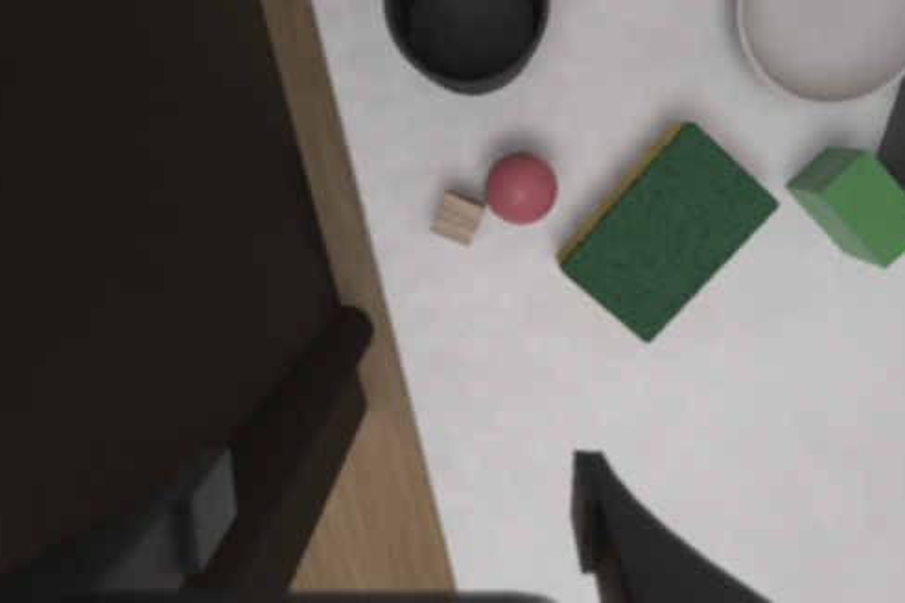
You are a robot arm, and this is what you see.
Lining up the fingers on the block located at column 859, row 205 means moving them 8.6 inches to the right and 0.4 inches up.
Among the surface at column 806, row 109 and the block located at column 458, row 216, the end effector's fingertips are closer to the block located at column 458, row 216.
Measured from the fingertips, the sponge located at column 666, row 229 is 10.8 inches away.
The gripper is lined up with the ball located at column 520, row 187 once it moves 1.3 inches to the right and 0.8 inches up.
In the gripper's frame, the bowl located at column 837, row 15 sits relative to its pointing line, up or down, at 4.4 inches up.
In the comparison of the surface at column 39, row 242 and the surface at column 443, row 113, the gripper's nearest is the surface at column 443, row 113.
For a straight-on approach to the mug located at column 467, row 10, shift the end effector 0.1 inches to the right and 4.5 inches up.
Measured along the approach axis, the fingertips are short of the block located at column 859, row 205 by 9.5 inches.
